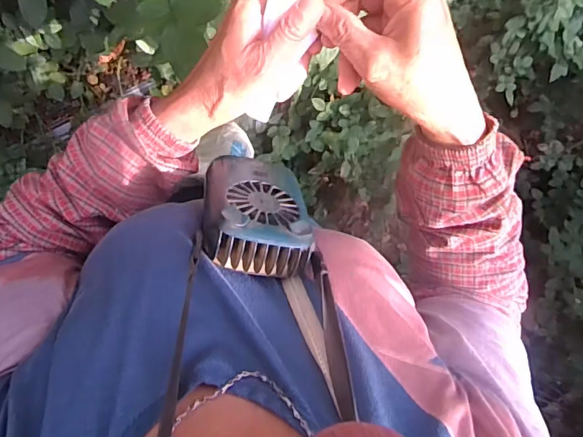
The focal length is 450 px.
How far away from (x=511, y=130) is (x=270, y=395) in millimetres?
1731

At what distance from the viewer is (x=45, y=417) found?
21.7 centimetres

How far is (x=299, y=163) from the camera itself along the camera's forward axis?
1.276 meters

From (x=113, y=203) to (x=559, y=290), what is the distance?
1203mm

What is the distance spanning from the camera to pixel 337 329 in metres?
0.290

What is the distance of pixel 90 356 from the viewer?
24.2cm

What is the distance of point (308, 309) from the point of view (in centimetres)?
32.0

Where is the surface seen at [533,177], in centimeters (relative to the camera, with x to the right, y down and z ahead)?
(76.5, -13.2, 150.6)

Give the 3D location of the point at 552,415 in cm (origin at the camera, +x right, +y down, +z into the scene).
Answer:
(62.9, 47.6, 114.9)

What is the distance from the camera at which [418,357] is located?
30.6cm

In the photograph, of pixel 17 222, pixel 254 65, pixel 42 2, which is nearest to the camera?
pixel 254 65

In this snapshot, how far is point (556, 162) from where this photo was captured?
1.416 metres

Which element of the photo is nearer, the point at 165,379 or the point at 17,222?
the point at 165,379

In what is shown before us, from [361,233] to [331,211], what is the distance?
12.9 centimetres

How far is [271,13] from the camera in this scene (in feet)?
1.075

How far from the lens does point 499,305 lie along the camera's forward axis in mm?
448

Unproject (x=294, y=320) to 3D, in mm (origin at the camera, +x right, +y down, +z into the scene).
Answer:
(2, 70, 310)

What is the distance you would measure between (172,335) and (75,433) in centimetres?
7.0

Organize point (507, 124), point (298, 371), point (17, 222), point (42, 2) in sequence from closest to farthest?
point (298, 371), point (17, 222), point (42, 2), point (507, 124)

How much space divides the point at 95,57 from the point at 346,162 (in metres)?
0.653

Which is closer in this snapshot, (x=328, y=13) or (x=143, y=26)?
(x=328, y=13)

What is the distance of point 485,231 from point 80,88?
0.865m

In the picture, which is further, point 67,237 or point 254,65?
point 67,237
